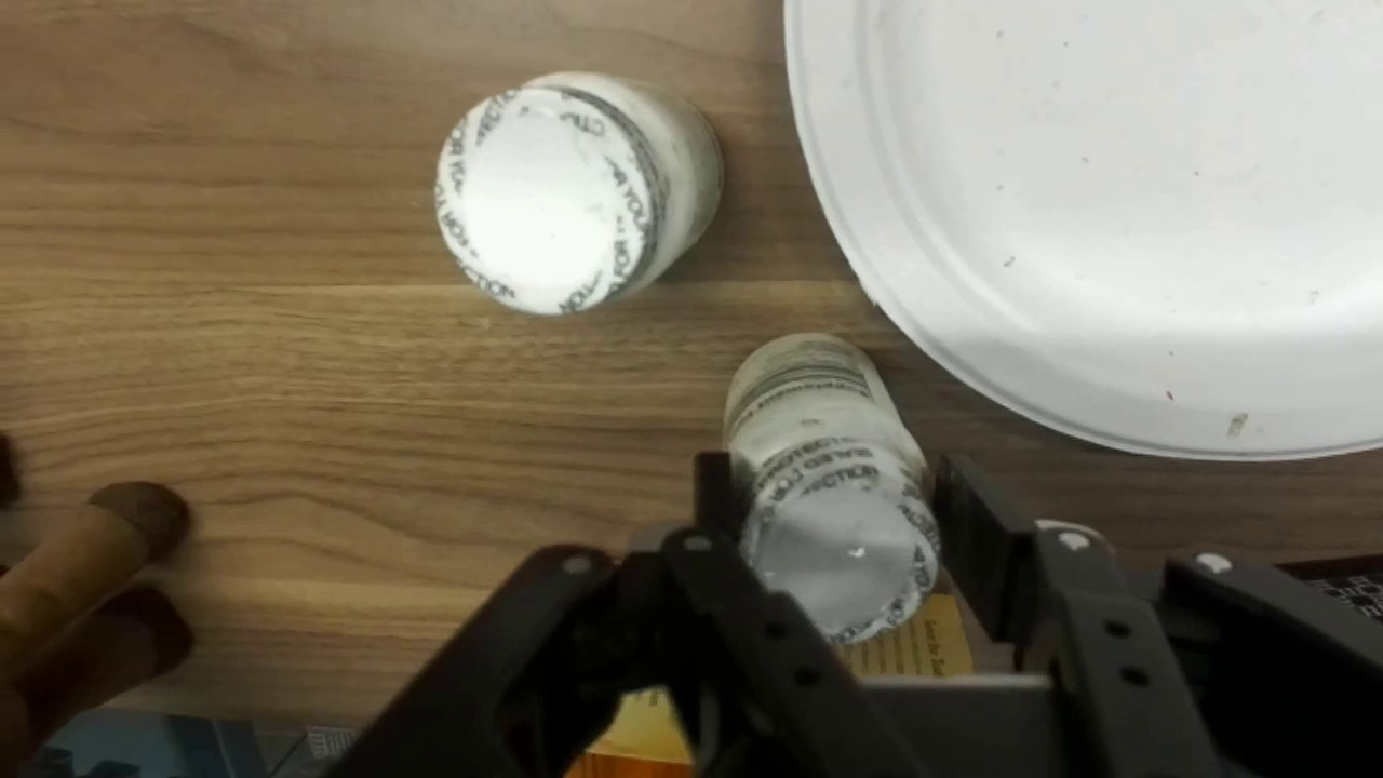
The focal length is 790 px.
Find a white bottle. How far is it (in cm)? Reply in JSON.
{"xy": [843, 538], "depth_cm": 15.2}
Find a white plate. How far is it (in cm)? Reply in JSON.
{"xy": [1097, 160], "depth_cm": 19.7}
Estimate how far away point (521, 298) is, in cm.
14.5
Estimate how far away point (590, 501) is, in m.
0.254
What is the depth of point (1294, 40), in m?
0.182
